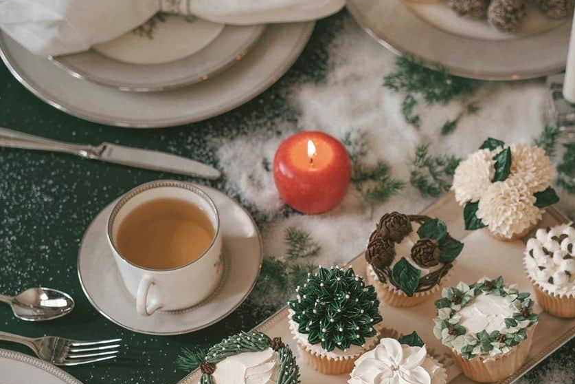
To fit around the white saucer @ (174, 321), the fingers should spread 0.15 metres.
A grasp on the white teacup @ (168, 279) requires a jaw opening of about 0.08 metres.
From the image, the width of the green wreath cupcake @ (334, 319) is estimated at 0.08 metres.
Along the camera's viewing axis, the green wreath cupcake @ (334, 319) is 1.14 metres out.
